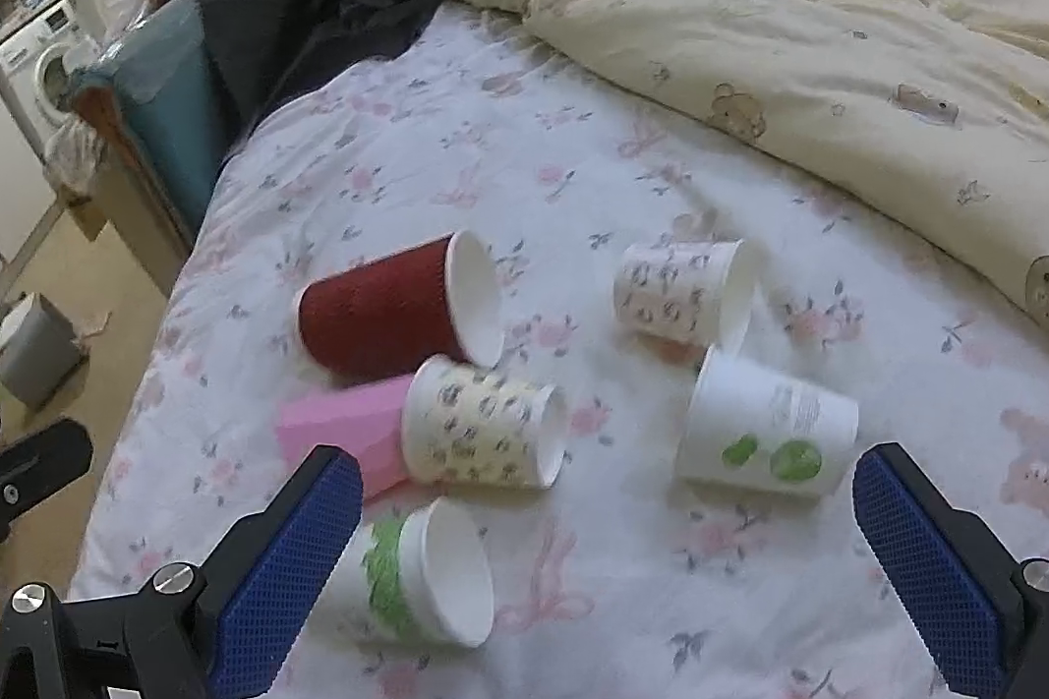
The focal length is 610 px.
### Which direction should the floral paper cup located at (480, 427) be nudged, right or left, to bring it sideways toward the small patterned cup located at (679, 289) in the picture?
right

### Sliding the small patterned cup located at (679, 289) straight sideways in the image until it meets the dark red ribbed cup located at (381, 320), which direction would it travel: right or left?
left

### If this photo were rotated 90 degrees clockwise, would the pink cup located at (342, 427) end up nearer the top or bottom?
top

